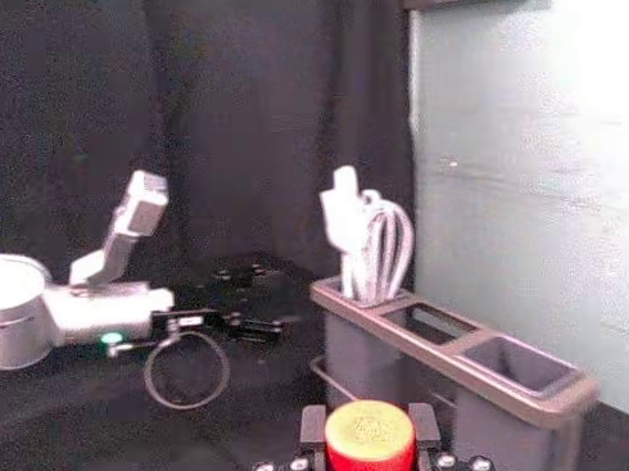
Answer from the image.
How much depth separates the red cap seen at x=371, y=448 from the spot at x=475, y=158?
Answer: 80.3 cm
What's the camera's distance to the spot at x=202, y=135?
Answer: 92.8 cm
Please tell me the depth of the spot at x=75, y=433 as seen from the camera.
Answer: 50.4 cm
